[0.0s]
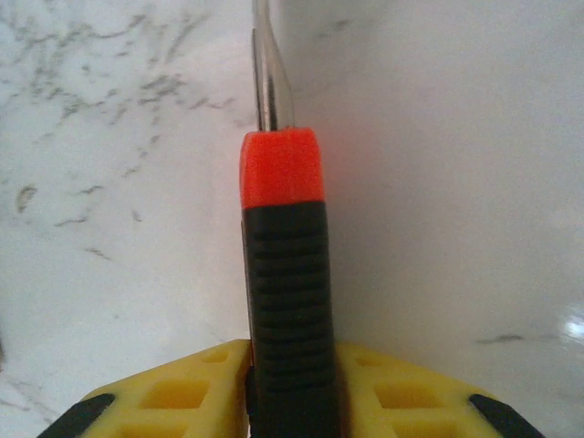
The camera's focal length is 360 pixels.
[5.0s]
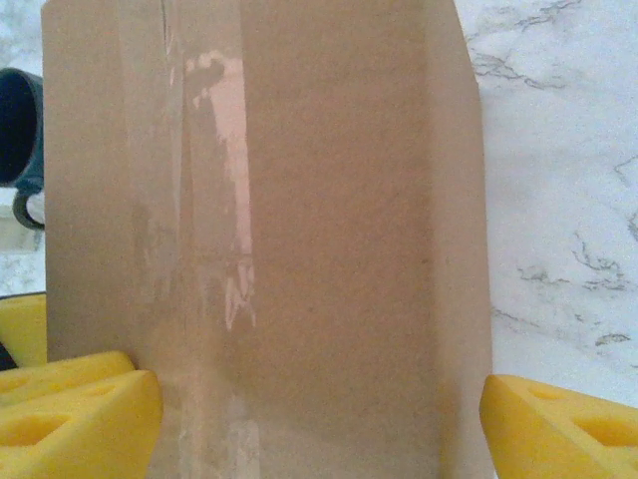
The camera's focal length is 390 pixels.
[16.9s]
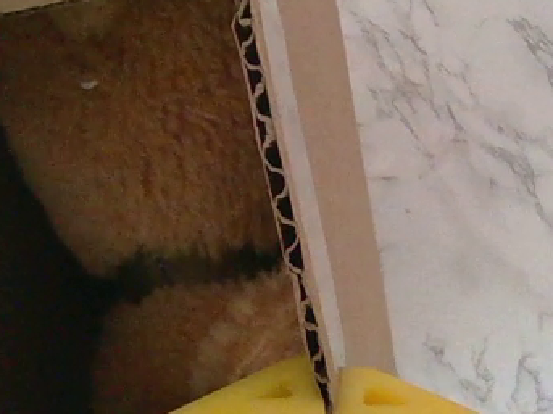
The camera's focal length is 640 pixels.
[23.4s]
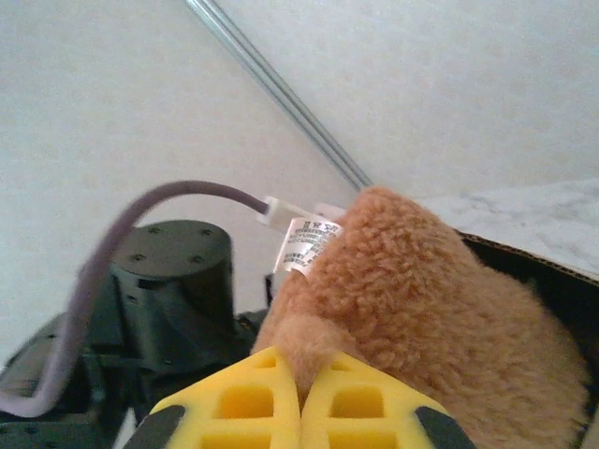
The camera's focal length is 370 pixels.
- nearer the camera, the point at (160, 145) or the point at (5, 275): point at (5, 275)
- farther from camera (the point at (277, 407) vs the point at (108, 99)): point at (108, 99)
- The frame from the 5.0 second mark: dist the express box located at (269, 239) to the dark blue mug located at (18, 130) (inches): 14.1
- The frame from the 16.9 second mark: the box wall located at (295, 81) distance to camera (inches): 3.5
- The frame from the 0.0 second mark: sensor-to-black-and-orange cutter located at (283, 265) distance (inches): 2.5
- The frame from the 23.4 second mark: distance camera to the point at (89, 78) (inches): 25.0
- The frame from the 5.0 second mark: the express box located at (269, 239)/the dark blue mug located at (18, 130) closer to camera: express box
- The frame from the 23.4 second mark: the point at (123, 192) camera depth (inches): 26.0
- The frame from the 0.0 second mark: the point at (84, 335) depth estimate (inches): 5.2
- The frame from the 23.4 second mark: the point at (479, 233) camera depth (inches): 25.8
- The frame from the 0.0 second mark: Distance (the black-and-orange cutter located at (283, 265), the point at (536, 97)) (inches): 2.0
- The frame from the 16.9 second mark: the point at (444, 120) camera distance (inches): 15.5
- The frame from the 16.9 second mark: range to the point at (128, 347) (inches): 8.3
